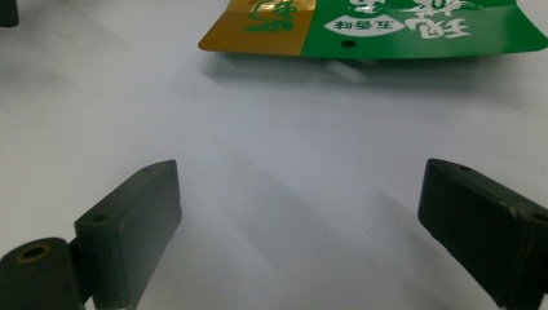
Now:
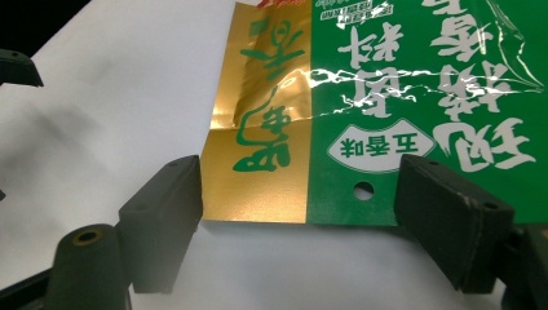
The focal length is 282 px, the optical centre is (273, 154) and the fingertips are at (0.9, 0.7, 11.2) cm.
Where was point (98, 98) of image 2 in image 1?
out of view
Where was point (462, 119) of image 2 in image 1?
[426, 17]
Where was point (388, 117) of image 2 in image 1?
[374, 13]
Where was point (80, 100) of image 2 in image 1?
out of view
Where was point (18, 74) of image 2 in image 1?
out of view
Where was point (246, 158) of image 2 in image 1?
[255, 25]
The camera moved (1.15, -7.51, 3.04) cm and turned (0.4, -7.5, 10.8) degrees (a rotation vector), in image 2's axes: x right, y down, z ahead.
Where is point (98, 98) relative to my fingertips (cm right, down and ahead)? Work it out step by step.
Match in image 1: out of view, so can't triangulate
Estimated depth: about 22.7 cm
Right of the camera = (x - centre x) * depth / focal length = (98 - 273) * 22.7 / 282 = -14.1 cm
Down from the camera = (y - centre y) * depth / focal length = (98 - 154) * 22.7 / 282 = -4.5 cm
From the fingertips = (right, down, depth) - fingertips = (-14.1, -4.5, 22.7) - (0.9, 0.7, 11.2) = (-15.0, -5.2, 11.5) cm
Between the fingers? no
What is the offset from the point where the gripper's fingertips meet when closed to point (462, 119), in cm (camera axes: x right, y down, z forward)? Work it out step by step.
Match in image 1: (426, 17)
Lens distortion: small
With the camera's turn undone = (426, 17) rotated by (-0.4, 7.5, -10.8) degrees = (445, -23)
Shift in y = -23 - 119 = -142 px
Pixels from centre = -23 - 154 = -177 px
Depth = (focal length * move down - pixels from centre * move ahead) / shift = (282 * (-7.51) - (-177) * 3.04) / (-142) = (-2117.82 - (-538.08)) / (-142) = -1579.74 / (-142) = 11.1 cm
Right of the camera = (x - centre x) * depth / focal length = (462 - 273) * 11.1 / 282 = 7.4 cm
Down from the camera = (y - centre y) * depth / focal length = (119 - 154) * 11.1 / 282 = -1.4 cm
From the fingertips = (right, down, depth) - fingertips = (7.4, -1.4, 11.1) - (0.9, 0.7, 11.2) = (6.5, -2.1, -0.1) cm
Between the fingers? no
